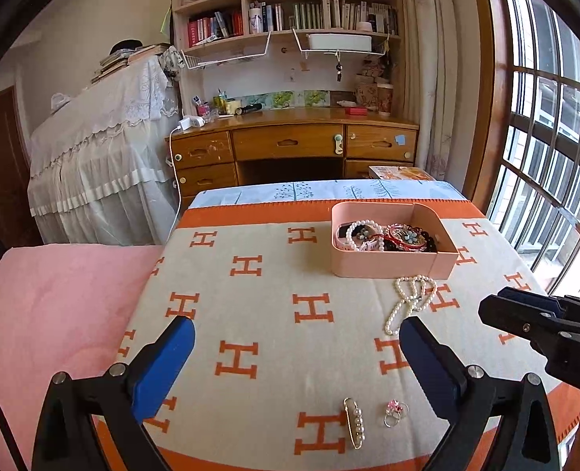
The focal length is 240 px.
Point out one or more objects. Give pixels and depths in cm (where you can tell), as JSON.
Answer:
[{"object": "cream wool blanket", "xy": [280, 337], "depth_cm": 25.5}, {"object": "pink plastic tray", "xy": [391, 263], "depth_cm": 29.5}, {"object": "white pearl necklace", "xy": [409, 300]}, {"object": "gold pearl pin", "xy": [355, 423], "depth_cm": 16.8}, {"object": "pink-stoned ring", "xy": [395, 413]}, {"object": "wooden desk", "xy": [296, 146], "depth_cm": 102.3}]

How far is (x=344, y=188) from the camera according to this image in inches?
21.24

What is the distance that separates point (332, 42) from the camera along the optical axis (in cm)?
88.7

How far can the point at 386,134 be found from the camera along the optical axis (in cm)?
94.0

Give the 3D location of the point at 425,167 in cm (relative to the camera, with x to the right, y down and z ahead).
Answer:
(63.3, -33.0, 99.6)

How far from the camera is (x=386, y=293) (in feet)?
0.951

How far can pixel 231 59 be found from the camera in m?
0.978

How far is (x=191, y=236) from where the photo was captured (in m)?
0.426

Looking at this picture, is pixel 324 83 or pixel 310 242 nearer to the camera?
pixel 310 242

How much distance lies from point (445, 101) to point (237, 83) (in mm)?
1177

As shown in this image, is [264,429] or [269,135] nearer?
[264,429]

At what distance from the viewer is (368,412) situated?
17.5cm

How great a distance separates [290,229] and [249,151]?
753 mm

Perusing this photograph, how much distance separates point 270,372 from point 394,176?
80.7 centimetres

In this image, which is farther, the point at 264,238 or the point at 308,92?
the point at 308,92

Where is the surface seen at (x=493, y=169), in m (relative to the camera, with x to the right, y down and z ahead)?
(0.793, -0.275, 0.684)

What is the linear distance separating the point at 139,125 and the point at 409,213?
4.164 ft

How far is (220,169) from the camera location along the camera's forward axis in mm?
1102
